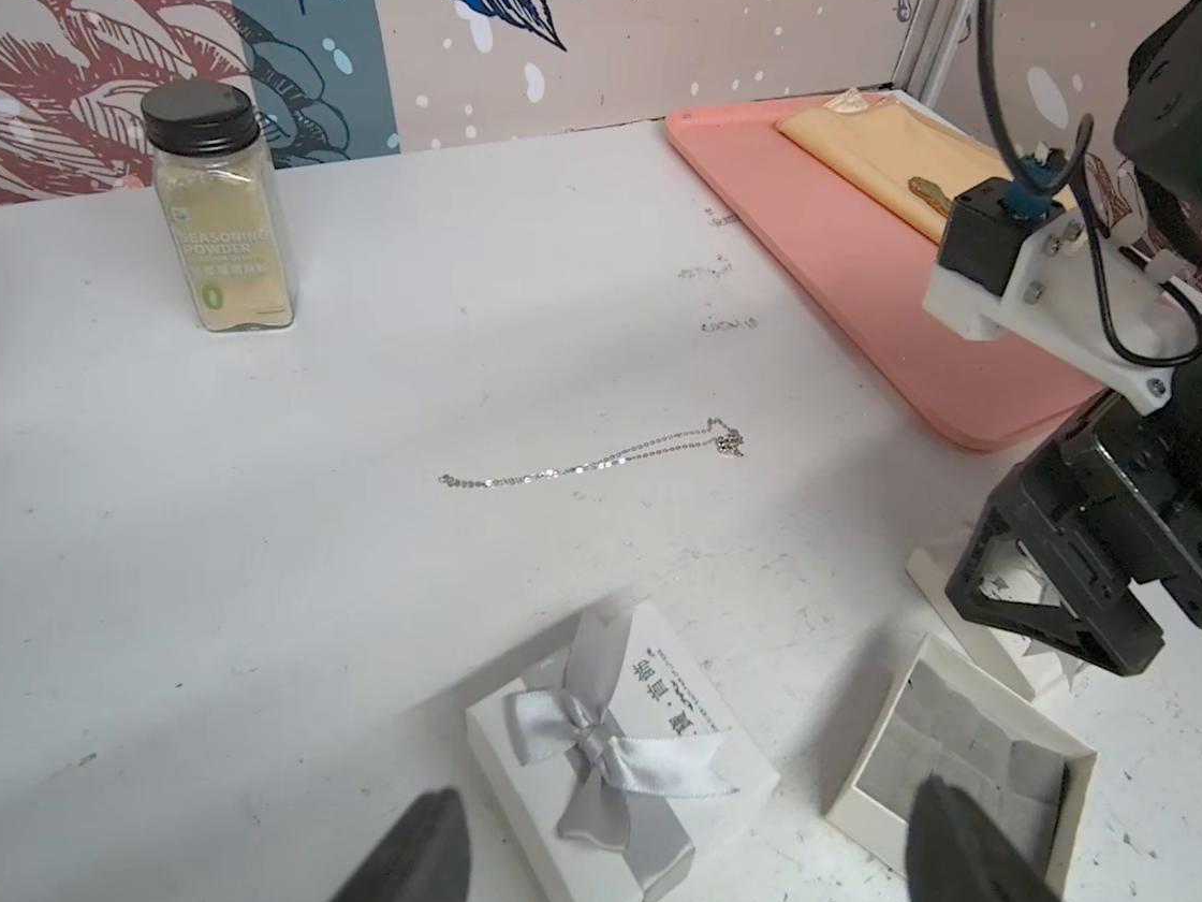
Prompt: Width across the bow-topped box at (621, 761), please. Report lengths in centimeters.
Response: 7.5 cm

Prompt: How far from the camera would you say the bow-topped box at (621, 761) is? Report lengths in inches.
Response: 8.9 in

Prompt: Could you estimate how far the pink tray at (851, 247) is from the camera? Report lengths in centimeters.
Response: 53.2 cm

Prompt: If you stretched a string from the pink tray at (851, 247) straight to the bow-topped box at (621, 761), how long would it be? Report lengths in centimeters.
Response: 40.1 cm

